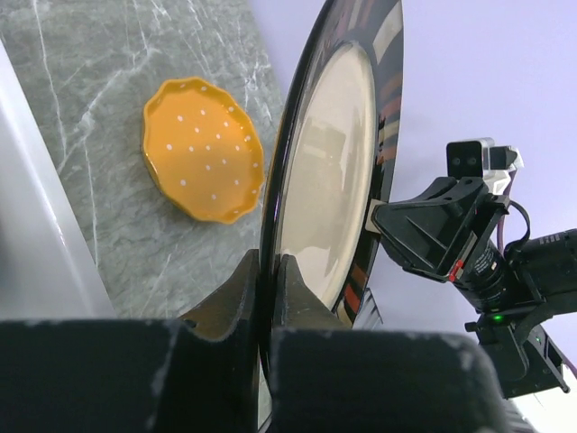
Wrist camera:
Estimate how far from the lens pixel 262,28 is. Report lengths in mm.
Looks like 661 millimeters.
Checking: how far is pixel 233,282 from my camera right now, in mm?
It's about 105 millimeters away.
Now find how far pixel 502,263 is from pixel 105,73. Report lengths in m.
Best guess: 0.464 meters.
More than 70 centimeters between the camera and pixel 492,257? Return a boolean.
false
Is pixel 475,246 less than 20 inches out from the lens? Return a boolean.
true
